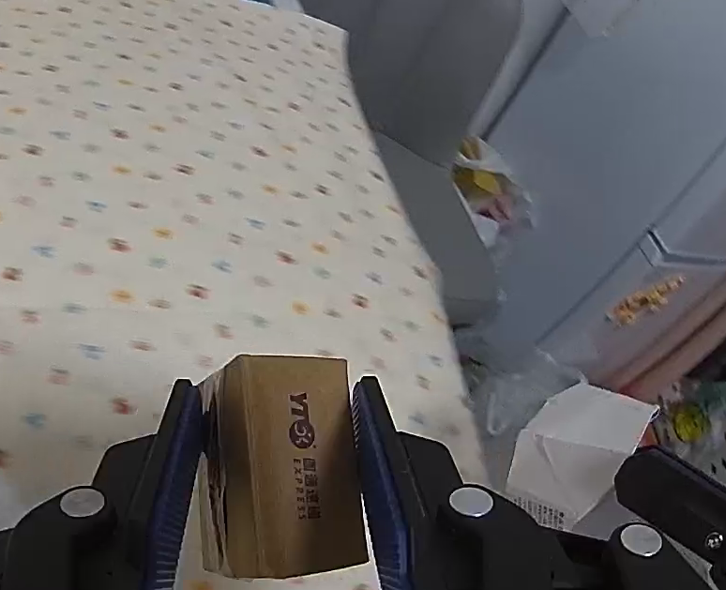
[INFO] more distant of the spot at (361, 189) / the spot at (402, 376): The spot at (361, 189)
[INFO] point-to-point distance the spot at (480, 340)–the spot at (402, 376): 103.8 cm
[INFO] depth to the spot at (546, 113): 119.1 cm
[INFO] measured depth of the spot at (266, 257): 30.2 cm
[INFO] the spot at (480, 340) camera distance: 130.2 cm
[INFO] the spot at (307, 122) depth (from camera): 40.3 cm
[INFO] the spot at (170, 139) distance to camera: 32.6 cm
